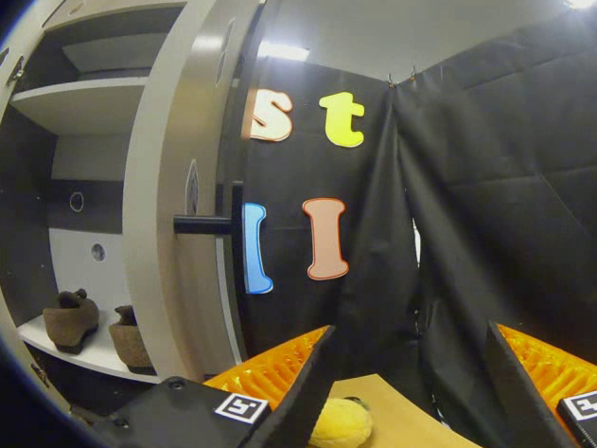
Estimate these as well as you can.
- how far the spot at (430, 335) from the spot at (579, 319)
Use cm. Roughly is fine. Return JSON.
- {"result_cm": 60}
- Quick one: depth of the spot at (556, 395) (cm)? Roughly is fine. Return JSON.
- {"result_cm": 6}
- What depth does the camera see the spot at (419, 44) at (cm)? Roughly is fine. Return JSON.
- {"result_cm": 117}
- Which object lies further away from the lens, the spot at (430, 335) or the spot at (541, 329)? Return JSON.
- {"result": "spot at (430, 335)"}
